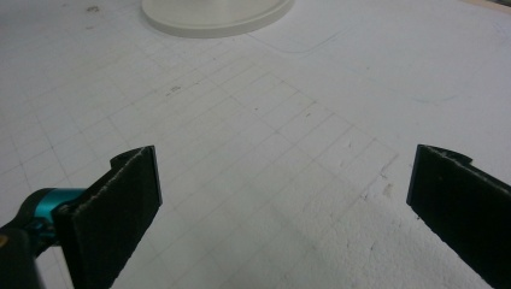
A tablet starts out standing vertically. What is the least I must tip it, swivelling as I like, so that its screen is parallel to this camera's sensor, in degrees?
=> 52
